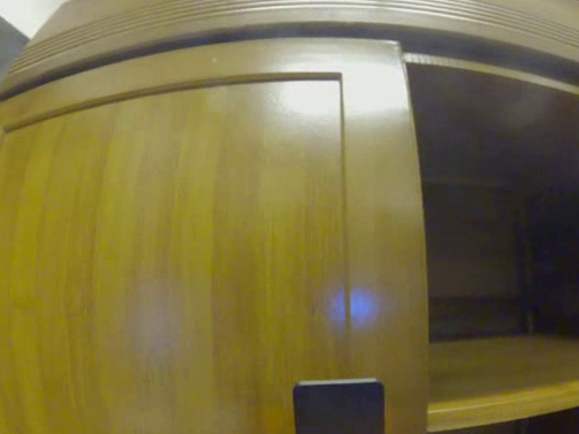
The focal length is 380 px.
(1) The point at (279, 274) — depth? No need to be exact. Tell me briefly.
Solution: Close to 0.16 meters.
(2) How much is the distance from the point at (147, 169) to the point at (242, 263)? No need to be exact. Tell me briefly.
Solution: That's roughly 0.08 meters.
(3) What's the camera's distance to the point at (187, 257)? No need to be exact. Tell me briefly.
Solution: Maybe 0.17 meters.
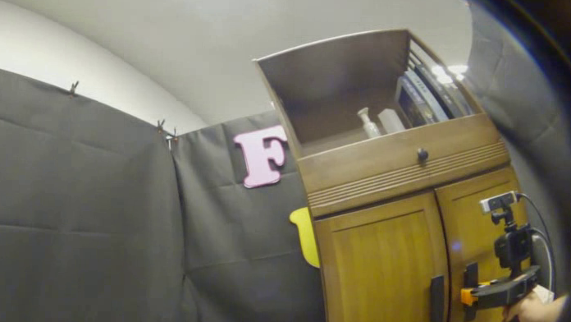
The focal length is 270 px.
(4) The point at (395, 179) — depth? No need to be exact. Tell me briefly.
Solution: Close to 0.47 meters.
(5) How much is the distance from the point at (376, 228) to the point at (331, 287)? No need to be exact. Tell me briefly.
Solution: That's roughly 0.15 meters.
(6) What's the camera's distance to the point at (381, 236)? No need to be exact. Tell me briefly.
Solution: Maybe 0.45 meters.
